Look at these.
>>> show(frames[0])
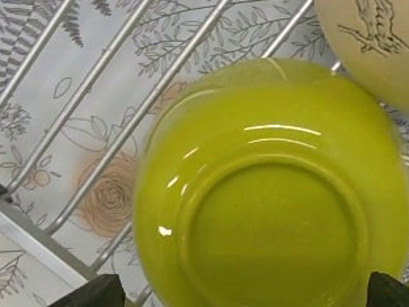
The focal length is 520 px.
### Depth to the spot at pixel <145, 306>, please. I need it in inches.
10.5

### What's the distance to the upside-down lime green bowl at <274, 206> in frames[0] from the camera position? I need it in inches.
6.0

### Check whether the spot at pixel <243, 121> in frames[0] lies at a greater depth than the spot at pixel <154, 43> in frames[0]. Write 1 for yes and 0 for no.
0

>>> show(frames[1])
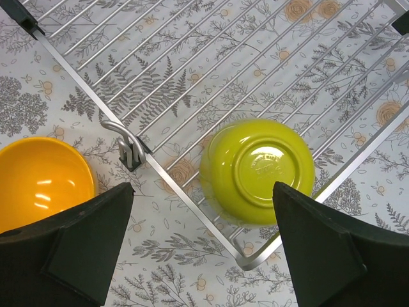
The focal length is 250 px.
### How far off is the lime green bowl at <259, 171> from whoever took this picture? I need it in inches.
8.2

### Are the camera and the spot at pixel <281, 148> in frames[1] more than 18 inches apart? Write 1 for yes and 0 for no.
0

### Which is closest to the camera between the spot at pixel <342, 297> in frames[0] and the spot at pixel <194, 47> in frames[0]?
spot at pixel <342, 297> in frames[0]

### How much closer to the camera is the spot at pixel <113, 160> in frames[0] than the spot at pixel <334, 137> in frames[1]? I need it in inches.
1.9

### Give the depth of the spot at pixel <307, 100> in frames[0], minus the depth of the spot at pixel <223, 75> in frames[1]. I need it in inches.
-6.2

